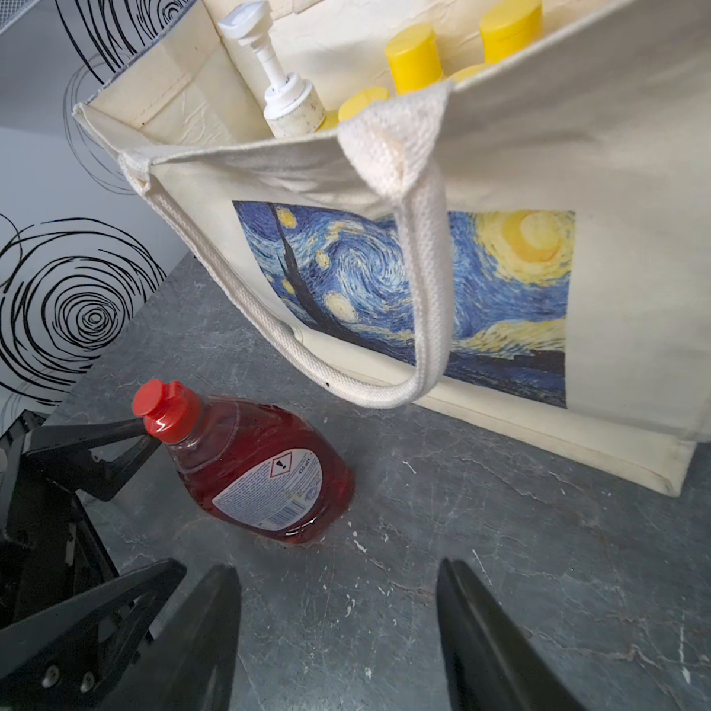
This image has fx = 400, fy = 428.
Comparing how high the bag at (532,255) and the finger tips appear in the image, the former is higher.
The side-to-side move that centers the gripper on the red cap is 9 cm left.
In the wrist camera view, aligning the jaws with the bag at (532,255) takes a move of 9 cm right and 5 cm up.
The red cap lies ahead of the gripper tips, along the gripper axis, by 11 cm.
